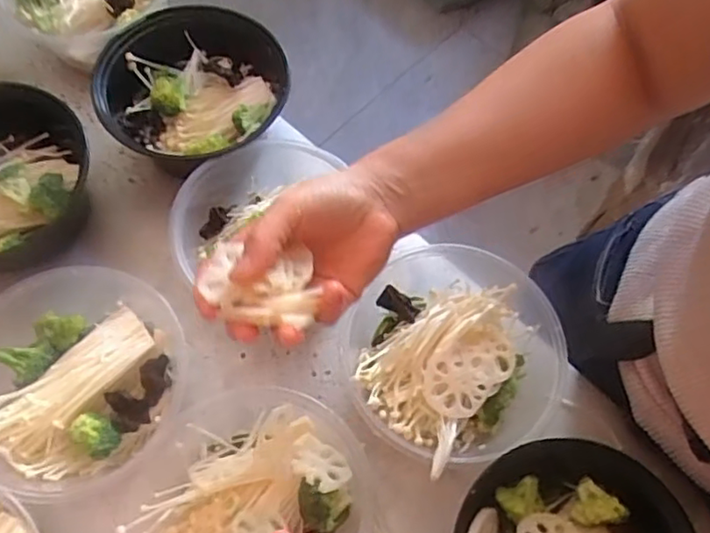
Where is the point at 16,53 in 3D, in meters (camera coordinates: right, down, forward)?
(-0.337, -0.212, 0.622)

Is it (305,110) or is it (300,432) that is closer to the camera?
(300,432)

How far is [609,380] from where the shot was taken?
0.535m

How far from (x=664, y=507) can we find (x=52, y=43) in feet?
2.140

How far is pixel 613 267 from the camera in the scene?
0.538 m

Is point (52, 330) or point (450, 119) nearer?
point (450, 119)

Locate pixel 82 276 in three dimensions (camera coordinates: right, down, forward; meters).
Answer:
(-0.212, 0.008, 0.488)

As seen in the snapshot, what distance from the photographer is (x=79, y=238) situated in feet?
1.919

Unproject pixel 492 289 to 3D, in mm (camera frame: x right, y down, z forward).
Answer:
(112, 19, 512)

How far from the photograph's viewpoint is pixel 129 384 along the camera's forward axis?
48.1cm

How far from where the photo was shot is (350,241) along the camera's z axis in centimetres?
40.4

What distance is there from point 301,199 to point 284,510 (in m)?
0.221

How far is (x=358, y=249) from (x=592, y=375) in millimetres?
269

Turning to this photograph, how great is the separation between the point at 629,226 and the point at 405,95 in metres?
1.307

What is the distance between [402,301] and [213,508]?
0.210m

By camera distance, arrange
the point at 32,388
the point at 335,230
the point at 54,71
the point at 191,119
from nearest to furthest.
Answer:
the point at 335,230 → the point at 32,388 → the point at 191,119 → the point at 54,71

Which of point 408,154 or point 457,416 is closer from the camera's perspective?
point 408,154

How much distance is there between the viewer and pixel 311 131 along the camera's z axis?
1.655m

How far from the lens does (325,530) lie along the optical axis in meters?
0.441

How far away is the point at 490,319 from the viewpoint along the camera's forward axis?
0.510 metres

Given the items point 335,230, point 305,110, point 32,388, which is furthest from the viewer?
point 305,110

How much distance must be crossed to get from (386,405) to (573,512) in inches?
6.16

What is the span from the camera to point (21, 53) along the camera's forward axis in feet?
2.063
